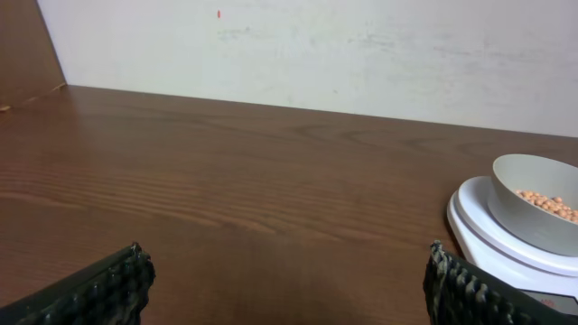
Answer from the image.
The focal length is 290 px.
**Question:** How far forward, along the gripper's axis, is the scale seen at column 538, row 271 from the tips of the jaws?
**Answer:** approx. 126 mm

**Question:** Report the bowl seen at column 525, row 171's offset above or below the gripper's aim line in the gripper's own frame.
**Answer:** down by 81 mm

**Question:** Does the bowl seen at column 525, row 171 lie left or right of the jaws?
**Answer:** right

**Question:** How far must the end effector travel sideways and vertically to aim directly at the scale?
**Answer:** right by 229 mm / down by 135 mm

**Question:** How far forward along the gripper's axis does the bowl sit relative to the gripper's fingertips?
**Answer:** approx. 219 mm

